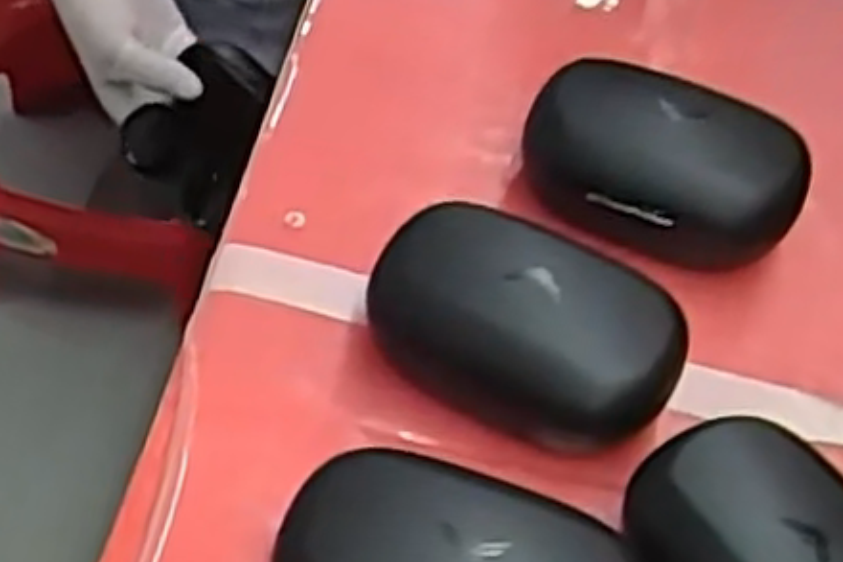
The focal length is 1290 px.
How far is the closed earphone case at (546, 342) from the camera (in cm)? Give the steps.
Opposite edges: (377, 260), (671, 396)
Real size ≈ 9.0 cm
Size in pixels = √((671 − 377)² + (396 − 260)²) = 324 px
Distance from the camera = focal length × real size ÷ size in pixels = 1290 × 9.0 ÷ 324 = 35.8 cm
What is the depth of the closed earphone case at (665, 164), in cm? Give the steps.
Opposite edges: (528, 113), (798, 215)
Real size ≈ 9.0 cm
Size in pixels = √((798 − 528)² + (215 − 113)²) = 289 px
Distance from the camera = focal length × real size ÷ size in pixels = 1290 × 9.0 ÷ 289 = 40.2 cm
